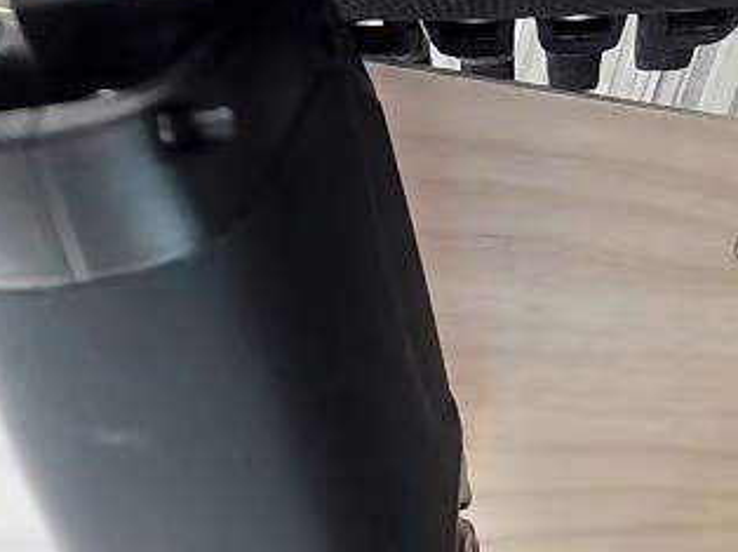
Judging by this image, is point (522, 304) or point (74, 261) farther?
point (522, 304)

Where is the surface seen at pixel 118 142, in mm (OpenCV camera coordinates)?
(-15, -8, 46)

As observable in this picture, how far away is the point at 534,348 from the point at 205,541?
0.370 ft

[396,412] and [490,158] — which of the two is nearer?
[396,412]

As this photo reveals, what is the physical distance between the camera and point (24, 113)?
48mm

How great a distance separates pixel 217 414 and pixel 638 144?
119mm

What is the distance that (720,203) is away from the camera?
0.150 meters

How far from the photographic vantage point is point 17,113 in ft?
0.160

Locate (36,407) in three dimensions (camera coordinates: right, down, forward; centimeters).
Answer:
(-2.3, 0.9, 5.7)

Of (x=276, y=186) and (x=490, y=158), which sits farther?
(x=490, y=158)

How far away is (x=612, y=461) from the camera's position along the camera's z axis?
174mm

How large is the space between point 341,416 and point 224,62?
0.084 feet

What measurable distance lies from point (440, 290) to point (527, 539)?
0.240 feet

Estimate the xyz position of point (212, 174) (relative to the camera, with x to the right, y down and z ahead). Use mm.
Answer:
(-10, -7, 48)

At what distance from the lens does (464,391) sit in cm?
16.1

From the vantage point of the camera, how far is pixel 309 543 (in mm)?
54

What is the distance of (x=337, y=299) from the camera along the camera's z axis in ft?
0.163

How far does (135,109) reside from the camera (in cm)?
4.6

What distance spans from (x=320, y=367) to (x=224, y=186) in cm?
1.4

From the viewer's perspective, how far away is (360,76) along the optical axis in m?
0.065

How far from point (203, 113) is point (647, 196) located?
0.122m
